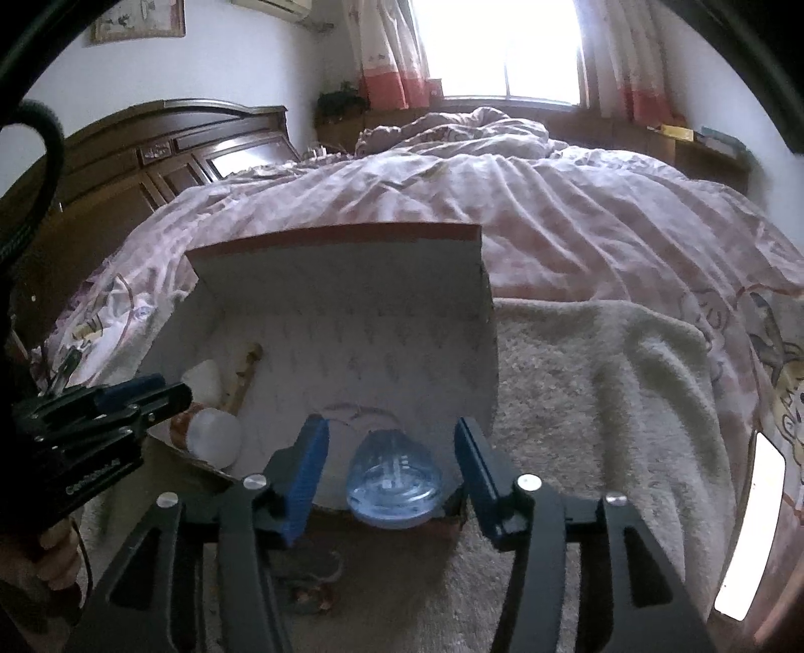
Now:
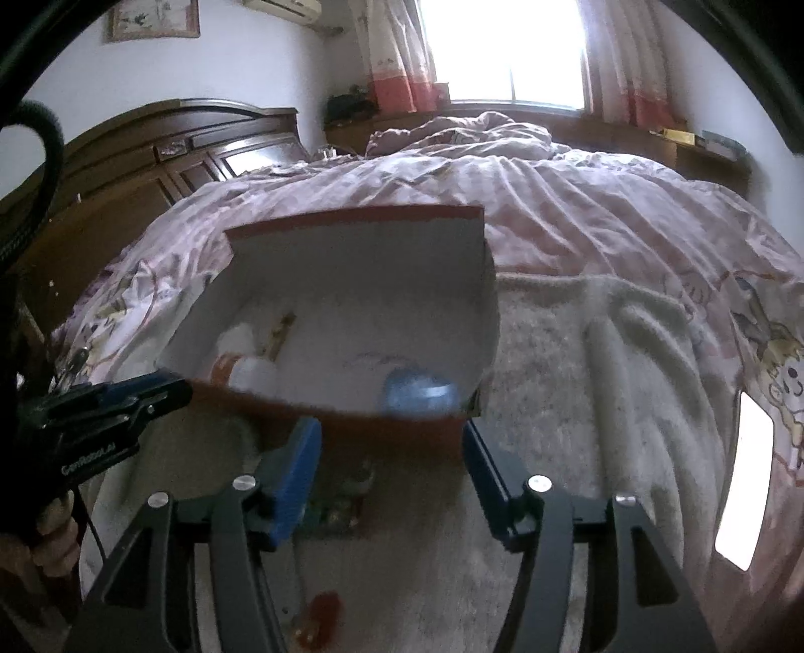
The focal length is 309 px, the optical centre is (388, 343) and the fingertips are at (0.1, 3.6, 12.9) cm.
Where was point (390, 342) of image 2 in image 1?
[369, 387]
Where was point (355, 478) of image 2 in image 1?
[325, 563]
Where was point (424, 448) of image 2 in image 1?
[406, 531]
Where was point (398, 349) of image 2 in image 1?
[378, 398]
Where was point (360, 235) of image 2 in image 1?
[339, 254]
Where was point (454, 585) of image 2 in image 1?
out of view
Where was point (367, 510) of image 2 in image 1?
[338, 595]
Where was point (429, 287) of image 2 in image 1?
[416, 316]
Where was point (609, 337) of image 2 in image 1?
[624, 380]
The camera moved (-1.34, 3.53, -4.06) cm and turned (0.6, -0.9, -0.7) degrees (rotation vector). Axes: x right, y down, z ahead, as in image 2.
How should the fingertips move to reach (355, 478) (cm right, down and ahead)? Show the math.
Same point in image 1: (325, 563)
Lens distortion: too large to triangulate
Depth by eye ~ 17.5 cm
Right of the camera ~ -2.0 cm
Down from the camera ~ 8.2 cm
From the fingertips = (right, down, depth) - fingertips = (-2.0, 8.2, 17.5) - (0.1, 3.6, 12.9) = (-2.1, 4.6, 4.6) cm
Between the fingers? no
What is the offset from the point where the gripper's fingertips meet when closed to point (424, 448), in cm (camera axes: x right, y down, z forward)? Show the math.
Same point in image 1: (406, 531)
Lens distortion: too large to triangulate
Depth by eye ~ 17.8 cm
Right of the camera ~ 2.2 cm
Down from the camera ~ 6.3 cm
From the fingertips = (right, down, depth) - fingertips = (2.2, 6.3, 17.8) - (0.1, 3.6, 12.9) = (2.1, 2.7, 4.9) cm
Between the fingers? no
